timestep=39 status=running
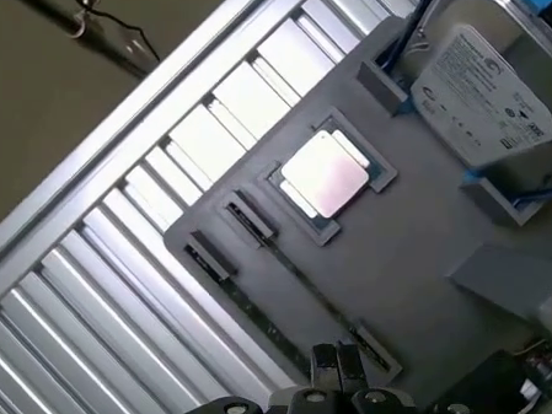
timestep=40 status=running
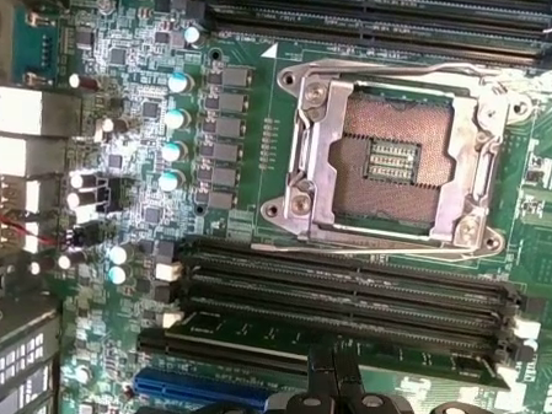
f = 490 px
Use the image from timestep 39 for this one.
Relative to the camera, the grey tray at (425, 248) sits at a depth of 29.7 cm.
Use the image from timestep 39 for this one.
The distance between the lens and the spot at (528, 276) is 19.6 cm.
